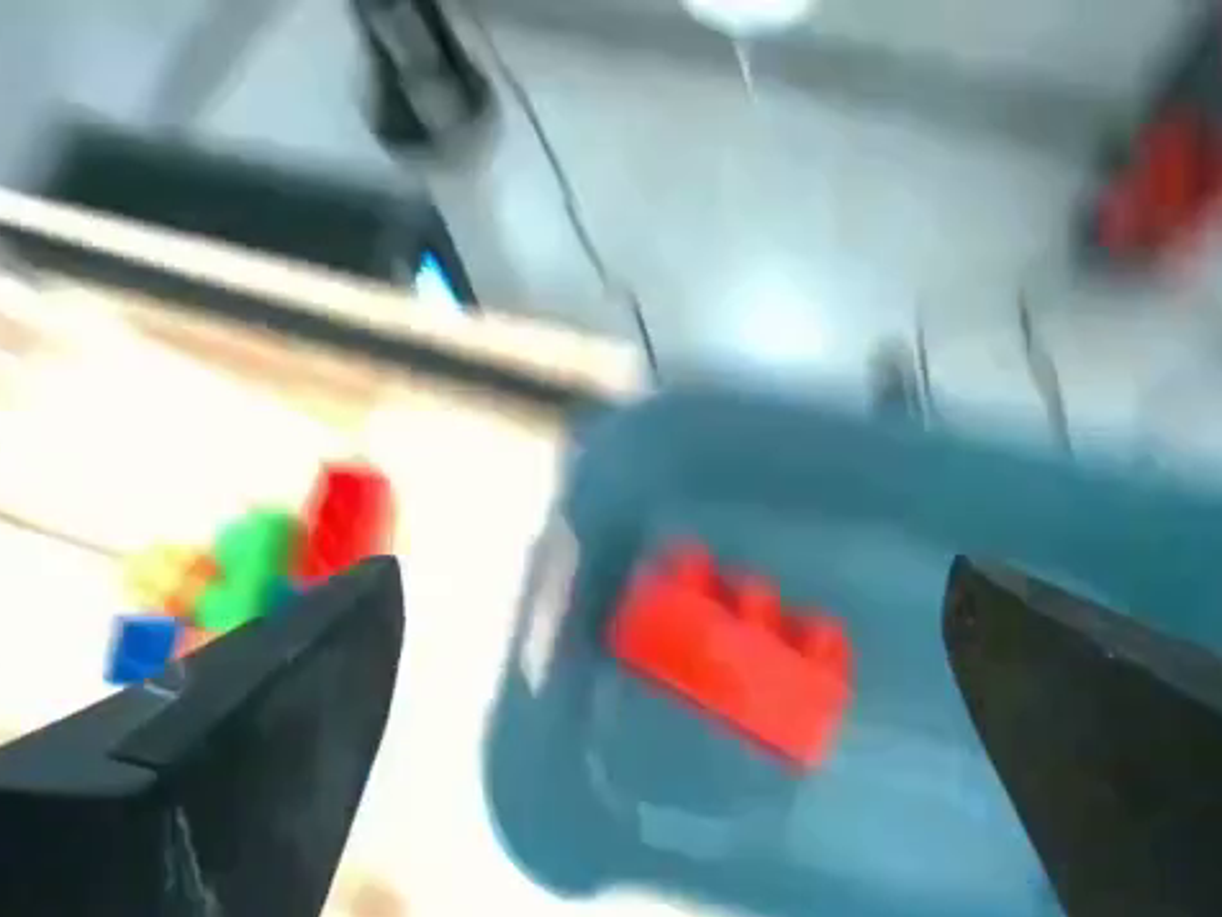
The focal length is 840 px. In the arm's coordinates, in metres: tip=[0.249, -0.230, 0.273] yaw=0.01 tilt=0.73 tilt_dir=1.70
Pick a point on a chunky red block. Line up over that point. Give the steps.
Chunky red block: at (745, 656)
Going straight down, the gripper lands at: (706, 714)
Offset right in the image ≈ 0.016 m
Offset up in the image ≈ 0.023 m
Image right, in the arm's axes = (cos(yaw), sin(yaw)) = (cos(0.01), sin(0.01)) = (1.000, 0.010)
Image up, in the arm's axes = (-sin(yaw), cos(yaw)) = (-0.010, 1.000)
Move = offset right · image right + offset up · image up = 0.016 · (1.000, 0.010) + 0.023 · (-0.010, 1.000) = (0.016, 0.023) m
New position = tip + move = (0.249, -0.230) + (0.016, 0.023) = (0.265, -0.207) m
Length of the move = √(0.016² + 0.023²) = 0.028 m
Lined up already (within 0.02 m)? 0.028 ≥ 0.02, so no
